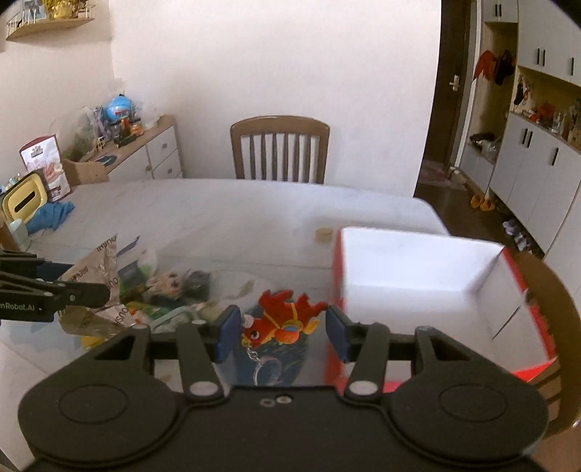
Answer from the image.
What depth would a depth sensor at the camera report for pixel (404, 129) in centimetres? Digits only.
115.5

Depth estimate for pixel (263, 202), please. I need it in centimetres. Digits only.
61.1

What's the straight distance from pixel (263, 202) over to pixel (56, 173) in centimetres? Digits only.
71.5

Are the camera and pixel (56, 173) separated by more than 160 centimeters?
no

